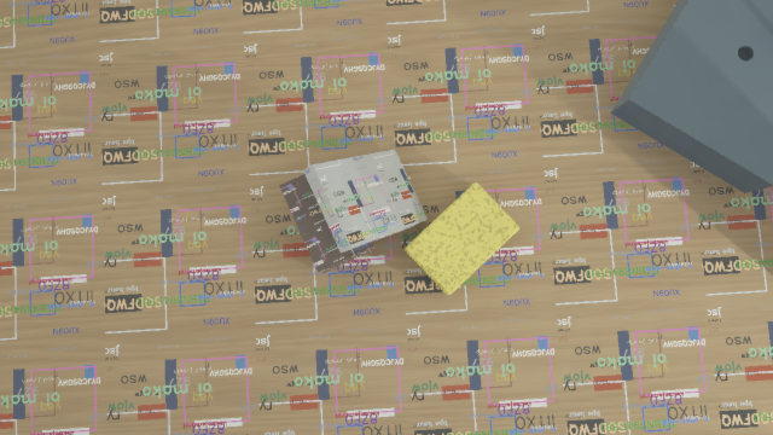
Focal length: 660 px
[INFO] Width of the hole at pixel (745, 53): 1.5cm
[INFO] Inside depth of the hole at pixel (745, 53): 1.2cm
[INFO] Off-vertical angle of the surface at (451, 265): 90 degrees
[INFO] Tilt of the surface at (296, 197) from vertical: 90 degrees
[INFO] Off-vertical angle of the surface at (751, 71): 90 degrees
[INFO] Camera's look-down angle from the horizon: 84 degrees
